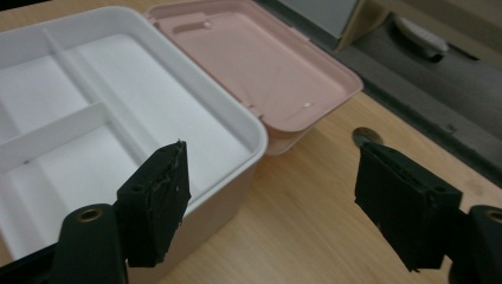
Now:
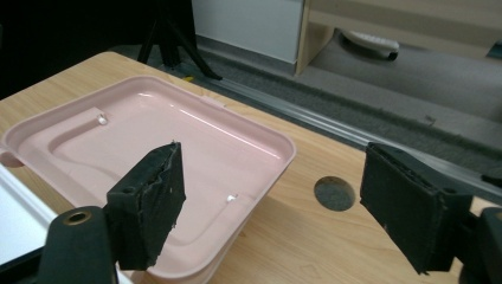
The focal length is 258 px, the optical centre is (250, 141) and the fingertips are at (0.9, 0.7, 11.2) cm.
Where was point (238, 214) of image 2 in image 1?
[313, 116]
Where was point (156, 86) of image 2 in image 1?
[250, 11]
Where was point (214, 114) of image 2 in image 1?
[296, 45]
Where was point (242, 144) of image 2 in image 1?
[314, 73]
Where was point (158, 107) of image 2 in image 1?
[248, 28]
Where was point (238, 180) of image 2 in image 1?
[313, 94]
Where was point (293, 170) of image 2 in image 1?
[338, 115]
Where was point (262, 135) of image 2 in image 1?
[332, 70]
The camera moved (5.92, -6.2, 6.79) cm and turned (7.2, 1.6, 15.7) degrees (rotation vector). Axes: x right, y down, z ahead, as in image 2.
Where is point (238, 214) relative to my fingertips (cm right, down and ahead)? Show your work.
Same point in image 1: (313, 116)
Lens distortion: small
Corrected for the turn = (313, 116) rotated by (-7.2, -1.6, -15.7) degrees = (300, 133)
Parallax in y = 133 − 214 = -81 px
Pixels from centre = 133 − 141 = -8 px
Depth = (focal length × move down − pixels from centre × move ahead) ÷ parallax = (258 × (-6.2) − (-8) × 6.79) ÷ (-81) = (-1599.6 − (-54.32)) ÷ (-81) = -1545.28 ÷ (-81) = 19.1 cm
Right of the camera = (x − centre x) × depth ÷ focal length = (238 − 250) × 19.1 ÷ 258 = -0.9 cm
Down from the camera = (y − centre y) × depth ÷ focal length = (214 − 141) × 19.1 ÷ 258 = 5.4 cm
From the fingertips = (right, down, depth) − fingertips = (-0.9, 5.4, 19.1) − (0.9, 0.7, 11.2) = (-1.8, 4.7, 7.9) cm
Is that point where the fingertips would close? no
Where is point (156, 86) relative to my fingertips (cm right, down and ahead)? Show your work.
Same point in image 1: (250, 11)
Lens distortion: small
Corrected for the turn = (250, 11) rotated by (-7.2, -1.6, -15.7) degrees = (214, 54)
Parallax in x = 214 − 156 = 58 px
Pixels from centre = 214 − 250 = -36 px
Depth = (focal length × move right − pixels from centre × move ahead) ÷ parallax = (258 × 5.92 − (-36) × 6.79) ÷ 58 = (1527.36 − (-244.44)) ÷ 58 = 1771.8 ÷ 58 = 30.5 cm
Right of the camera = (x − centre x) × depth ÷ focal length = (156 − 250) × 30.5 ÷ 258 = -11.1 cm
Down from the camera = (y − centre y) × depth ÷ focal length = (86 − 141) × 30.5 ÷ 258 = -6.5 cm
From the fingertips = (right, down, depth) − fingertips = (-11.1, -6.5, 30.5) − (0.9, 0.7, 11.2) = (-12.0, -7.2, 19.3) cm
Is that point where the fingertips would close? no
